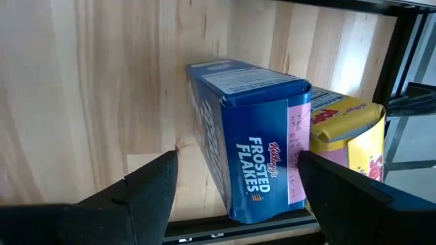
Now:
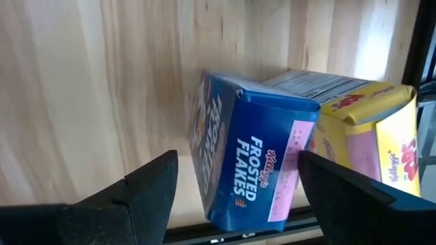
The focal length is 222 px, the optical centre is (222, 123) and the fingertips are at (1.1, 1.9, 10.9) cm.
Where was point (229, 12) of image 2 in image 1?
[213, 10]
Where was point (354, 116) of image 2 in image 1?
[328, 132]
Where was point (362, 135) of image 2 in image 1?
[335, 151]
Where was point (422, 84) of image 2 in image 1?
[391, 100]
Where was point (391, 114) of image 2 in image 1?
[361, 133]
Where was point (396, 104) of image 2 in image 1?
[367, 123]
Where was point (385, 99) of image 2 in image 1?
[357, 117]
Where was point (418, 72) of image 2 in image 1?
[389, 87]
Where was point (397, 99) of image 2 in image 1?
[368, 117]
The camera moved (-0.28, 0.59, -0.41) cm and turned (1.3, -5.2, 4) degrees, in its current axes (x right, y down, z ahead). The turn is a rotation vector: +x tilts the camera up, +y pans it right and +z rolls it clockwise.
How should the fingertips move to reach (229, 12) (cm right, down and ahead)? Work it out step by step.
In image 1: (213, 10)
Lens distortion: small
With the camera's turn undone = (213, 10) rotated by (-1.3, 5.2, -4) degrees = (226, 17)
Shift in y = 17 − 12 = 5 px, too small to triangulate
Depth by eye ≈ 19.3 cm
Right of the camera = (x − centre x) × depth / focal length = (229 − 222) × 19.3 / 222 = 0.6 cm
Down from the camera = (y − centre y) × depth / focal length = (12 − 123) × 19.3 / 222 = -9.7 cm
Offset = (right, down, depth) − fingertips = (0.6, -9.7, 19.3) − (1.1, 1.9, 10.9) = (-0.5, -11.6, 8.4) cm
Is that point where the fingertips would close? no
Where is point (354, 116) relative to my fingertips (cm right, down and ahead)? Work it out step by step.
In image 1: (328, 132)
Lens distortion: small
With the camera's turn undone = (328, 132) rotated by (-1.3, 5.2, -4) degrees = (355, 129)
Shift in y = 129 − 116 = 13 px
Pixels from centre = 129 − 123 = 6 px
Depth = (focal length × move down − pixels from centre × move ahead) / shift = (222 × 0.59 − 6 × (-0.41)) / 13 = (130.98 − (-2.46)) / 13 = 133.44 / 13 = 10.3 cm
Right of the camera = (x − centre x) × depth / focal length = (354 − 222) × 10.3 / 222 = 6.1 cm
Down from the camera = (y − centre y) × depth / focal length = (116 − 123) × 10.3 / 222 = -0.3 cm
Offset = (right, down, depth) − fingertips = (6.1, -0.3, 10.3) − (1.1, 1.9, 10.9) = (5.0, -2.2, -0.6) cm
Is that point where the fingertips would close? no
